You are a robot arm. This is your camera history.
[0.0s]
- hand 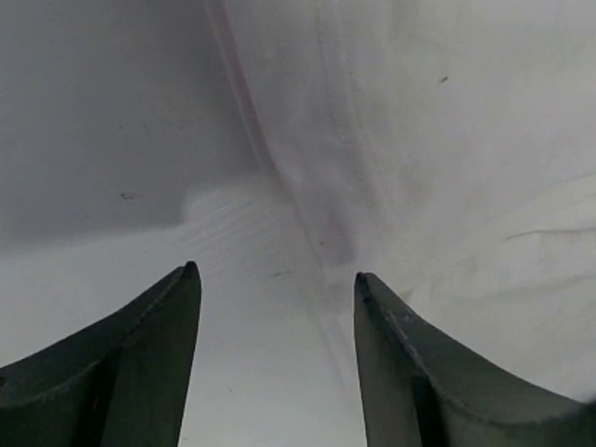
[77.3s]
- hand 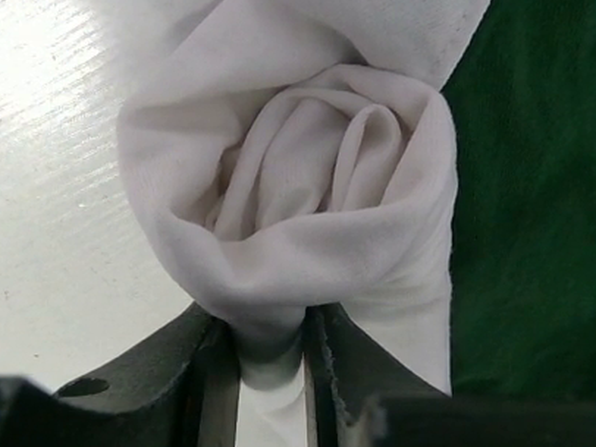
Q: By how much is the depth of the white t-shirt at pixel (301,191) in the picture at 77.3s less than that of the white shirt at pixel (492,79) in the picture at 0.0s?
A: 0.036 meters
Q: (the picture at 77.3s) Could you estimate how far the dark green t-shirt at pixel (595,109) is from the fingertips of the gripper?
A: 0.093 meters
